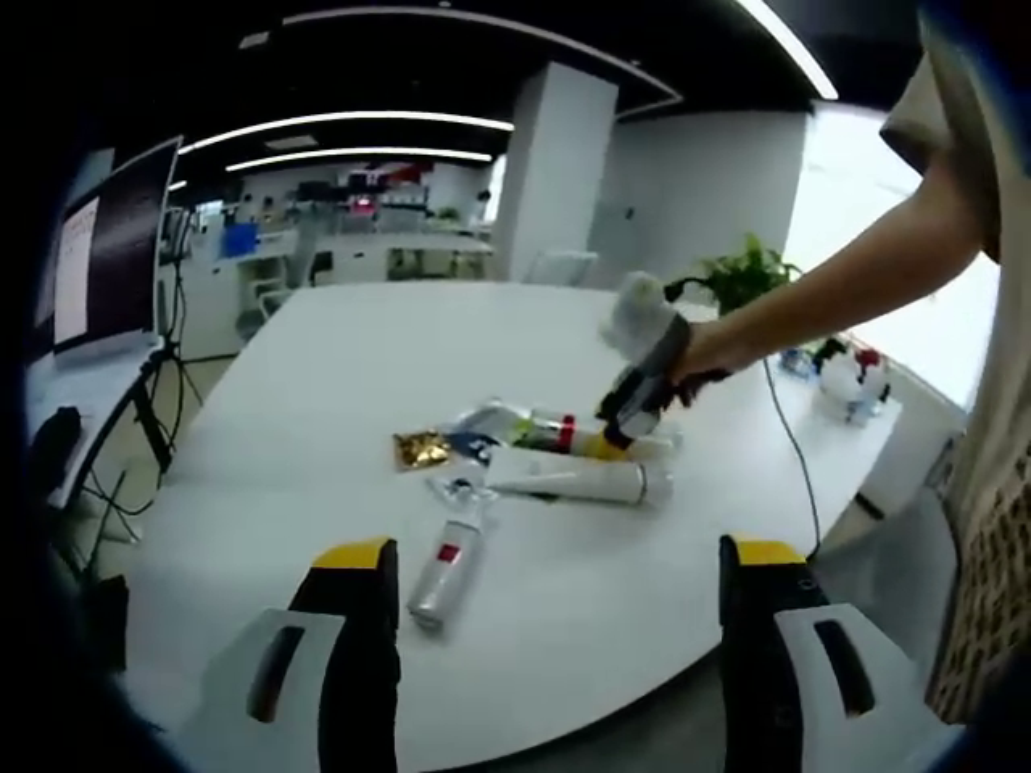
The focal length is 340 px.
Question: Would the test x < width / 2 evaluate to true for the potted plant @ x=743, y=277?
Answer: no

Question: Would a gripper starting at the right edge of the image have more or less risk of hitting the potted plant than one at the left edge?
Answer: more

Question: If the white tube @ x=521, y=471 and the potted plant were towed in a line straight toward the camera, would the white tube be in front?
Answer: yes

Question: Considering only the potted plant and the white tube, is the white tube in the background or the foreground?
Answer: the foreground

